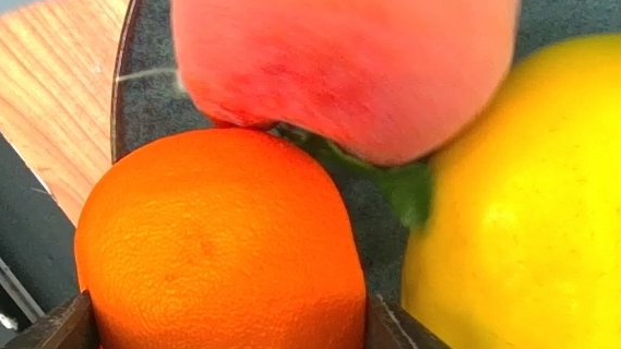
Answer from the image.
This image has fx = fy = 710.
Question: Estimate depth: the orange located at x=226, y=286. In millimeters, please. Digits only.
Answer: 126

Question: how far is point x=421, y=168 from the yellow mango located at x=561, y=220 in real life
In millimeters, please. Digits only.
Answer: 31

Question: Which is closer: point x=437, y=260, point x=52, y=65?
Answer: point x=437, y=260

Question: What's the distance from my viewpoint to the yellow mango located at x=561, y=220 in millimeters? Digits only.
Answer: 147

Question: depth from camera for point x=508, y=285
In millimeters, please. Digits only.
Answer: 149

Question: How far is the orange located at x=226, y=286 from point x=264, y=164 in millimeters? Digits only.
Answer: 27

